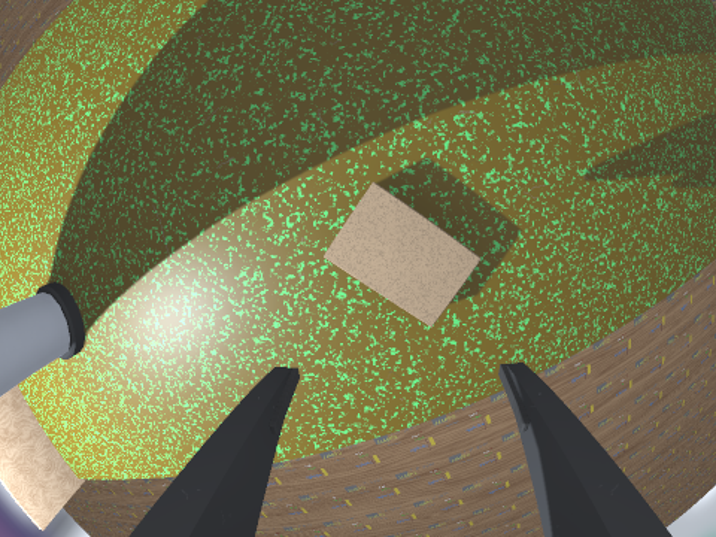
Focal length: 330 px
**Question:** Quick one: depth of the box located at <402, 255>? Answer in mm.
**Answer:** 210 millimetres

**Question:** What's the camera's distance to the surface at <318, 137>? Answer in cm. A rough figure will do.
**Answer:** 23 centimetres

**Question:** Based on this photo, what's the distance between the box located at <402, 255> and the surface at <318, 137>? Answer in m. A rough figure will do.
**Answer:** 0.11 metres

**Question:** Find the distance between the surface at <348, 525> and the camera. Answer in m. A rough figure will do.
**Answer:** 1.52 metres

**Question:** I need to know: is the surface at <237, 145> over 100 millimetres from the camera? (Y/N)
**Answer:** Y

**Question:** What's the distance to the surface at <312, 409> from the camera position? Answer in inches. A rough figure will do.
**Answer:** 11 inches

